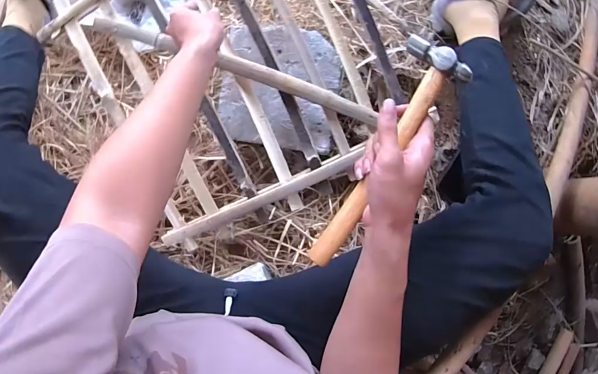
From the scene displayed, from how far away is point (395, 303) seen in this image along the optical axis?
35.6 centimetres

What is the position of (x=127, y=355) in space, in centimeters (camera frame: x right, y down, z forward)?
(-14.3, 15.4, 27.1)

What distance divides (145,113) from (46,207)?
18.2cm

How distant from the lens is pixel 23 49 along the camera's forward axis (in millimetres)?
469

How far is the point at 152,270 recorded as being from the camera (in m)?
0.43

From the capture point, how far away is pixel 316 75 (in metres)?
0.56

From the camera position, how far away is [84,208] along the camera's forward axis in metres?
0.26

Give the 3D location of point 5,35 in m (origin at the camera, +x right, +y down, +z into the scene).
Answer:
(-0.516, -0.281, 0.452)

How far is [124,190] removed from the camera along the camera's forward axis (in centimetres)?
28.2

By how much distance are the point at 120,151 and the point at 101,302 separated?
5.62 inches

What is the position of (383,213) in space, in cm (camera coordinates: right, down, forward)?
(8.1, 2.4, 33.5)

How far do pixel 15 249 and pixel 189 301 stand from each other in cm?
22.7

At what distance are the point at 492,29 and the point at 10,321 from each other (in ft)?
2.47

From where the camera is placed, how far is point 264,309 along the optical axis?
1.491 ft

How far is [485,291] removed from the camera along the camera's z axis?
382mm

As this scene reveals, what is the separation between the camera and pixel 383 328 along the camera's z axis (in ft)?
1.18

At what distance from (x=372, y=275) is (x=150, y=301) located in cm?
25.9
